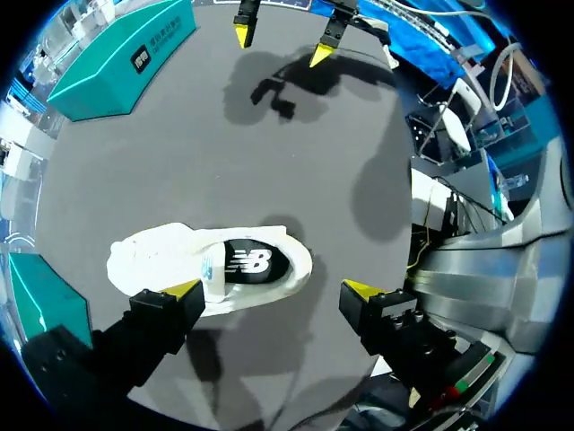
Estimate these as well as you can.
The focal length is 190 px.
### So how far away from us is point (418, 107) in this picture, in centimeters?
~138.7 centimeters

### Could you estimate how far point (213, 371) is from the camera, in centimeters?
~22.8 centimeters

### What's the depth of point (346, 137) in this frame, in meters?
~0.314 meters

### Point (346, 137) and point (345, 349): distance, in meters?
~0.386 meters

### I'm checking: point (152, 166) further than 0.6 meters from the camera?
no

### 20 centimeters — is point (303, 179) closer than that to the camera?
no

